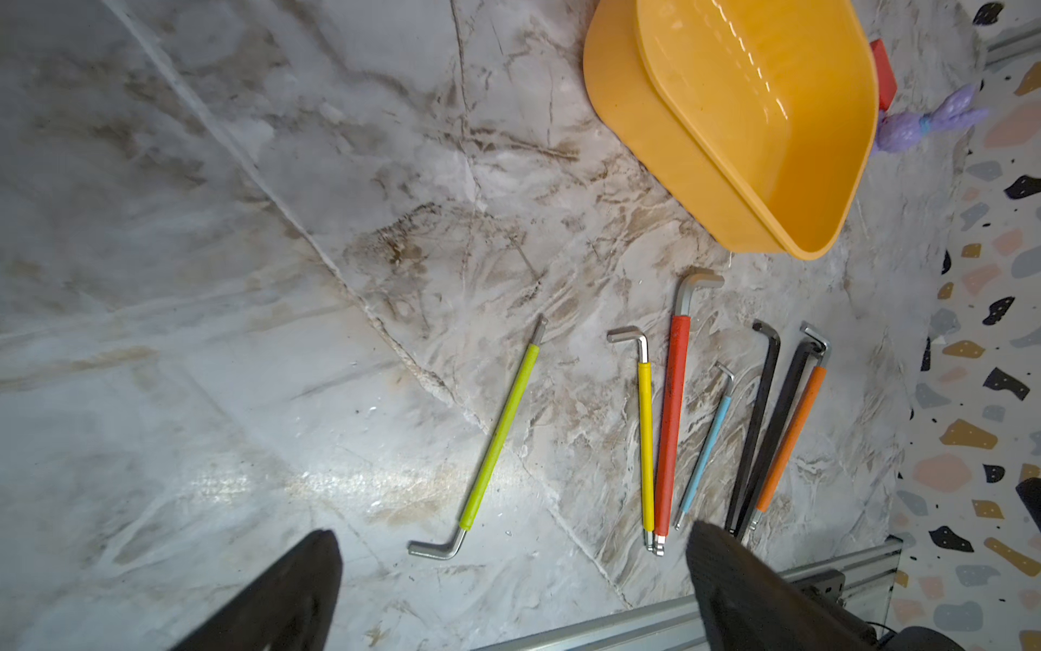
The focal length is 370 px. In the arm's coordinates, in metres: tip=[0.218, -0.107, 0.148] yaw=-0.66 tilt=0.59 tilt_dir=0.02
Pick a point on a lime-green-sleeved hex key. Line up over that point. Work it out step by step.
Lime-green-sleeved hex key: pixel (442, 552)
Spot straight below the gripper: (407, 405)
Error right in the picture ≈ 0.020 m
Error up in the picture ≈ -0.094 m
Picture right, in the arm's axes = (cos(yaw), sin(yaw)) = (cos(-0.66), sin(-0.66)) = (0.790, -0.613)
Picture up, in the arm's axes = (-sin(yaw), cos(yaw)) = (0.613, 0.790)
Move = error right × picture right + error up × picture up = 0.020 × (0.790, -0.613) + (-0.094) × (0.613, 0.790) = (-0.042, -0.087) m
Target = tip + move = (0.218, -0.107) + (-0.042, -0.087) = (0.176, -0.194) m
Length of the move = √((-0.042)² + (-0.087)²) = 0.097 m
Lined up already (within 0.02 m)? 0.097 ≥ 0.02, so no
